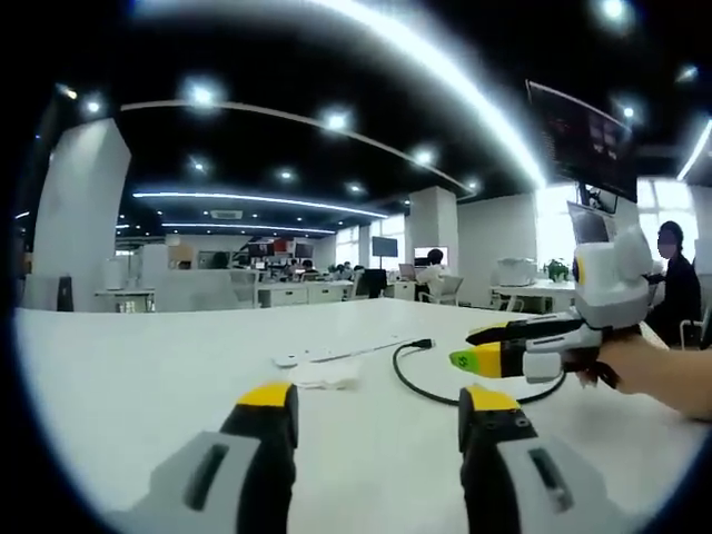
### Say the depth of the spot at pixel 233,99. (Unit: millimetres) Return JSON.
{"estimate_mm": 1767}

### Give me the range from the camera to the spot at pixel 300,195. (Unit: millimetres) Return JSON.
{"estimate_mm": 4942}

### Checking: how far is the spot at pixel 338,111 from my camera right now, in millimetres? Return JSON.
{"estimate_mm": 2395}

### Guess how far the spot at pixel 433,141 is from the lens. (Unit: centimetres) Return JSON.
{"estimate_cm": 303.0}

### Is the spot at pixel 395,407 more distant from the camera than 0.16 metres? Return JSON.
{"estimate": true}

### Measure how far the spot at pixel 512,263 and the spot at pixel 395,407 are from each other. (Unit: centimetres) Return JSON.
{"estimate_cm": 215.0}

